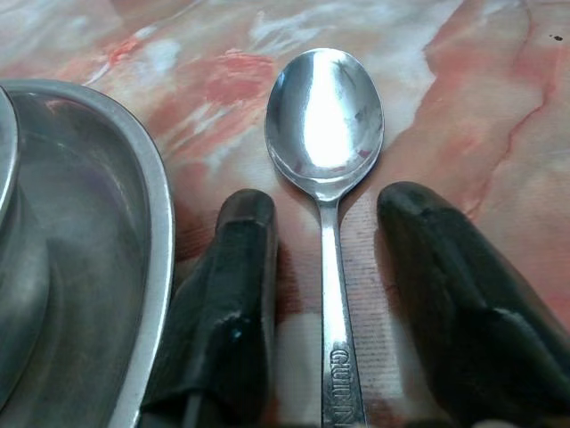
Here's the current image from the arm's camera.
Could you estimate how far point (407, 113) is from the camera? It's 0.132m away.
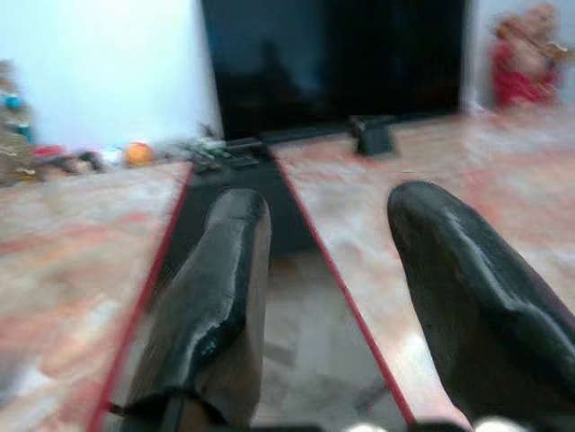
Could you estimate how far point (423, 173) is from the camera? It's 0.605m away.
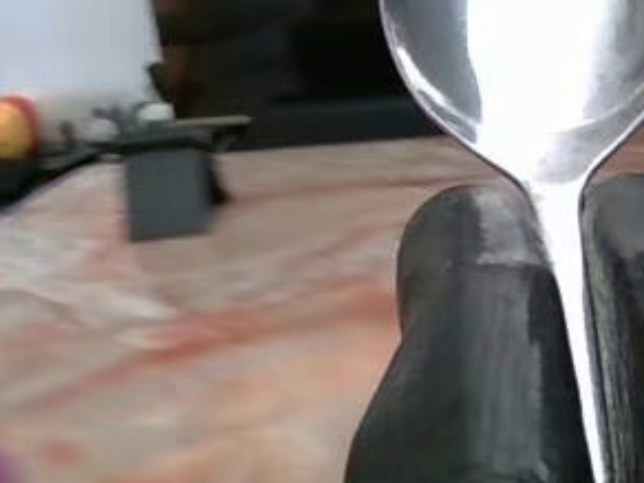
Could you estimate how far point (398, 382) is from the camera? It's 0.069m away.
